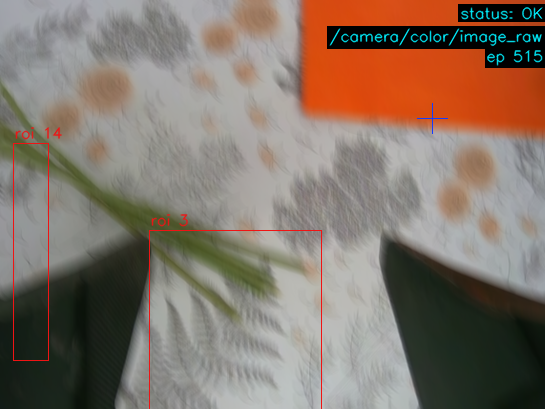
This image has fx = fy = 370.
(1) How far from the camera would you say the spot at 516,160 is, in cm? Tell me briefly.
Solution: 34.6cm, roughly.
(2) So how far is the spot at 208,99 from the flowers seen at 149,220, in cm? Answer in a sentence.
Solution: I'd say 11.2cm.
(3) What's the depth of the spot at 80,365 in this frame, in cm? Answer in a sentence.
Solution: It's about 9.5cm away.
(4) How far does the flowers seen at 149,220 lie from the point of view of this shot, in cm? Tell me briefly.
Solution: 27.2cm.
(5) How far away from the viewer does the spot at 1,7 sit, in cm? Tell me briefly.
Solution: Around 29.7cm.
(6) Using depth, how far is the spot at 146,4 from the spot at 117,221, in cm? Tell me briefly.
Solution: Around 19.1cm.
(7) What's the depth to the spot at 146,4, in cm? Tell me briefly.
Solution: Close to 31.7cm.
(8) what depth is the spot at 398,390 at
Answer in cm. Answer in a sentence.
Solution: The spot at 398,390 sits about 29.1cm away.
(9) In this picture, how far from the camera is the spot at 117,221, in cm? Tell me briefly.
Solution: Maybe 28.1cm.
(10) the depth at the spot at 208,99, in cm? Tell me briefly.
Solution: About 31.0cm from the camera.
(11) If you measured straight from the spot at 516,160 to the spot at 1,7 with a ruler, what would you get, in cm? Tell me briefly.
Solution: Around 46.9cm.
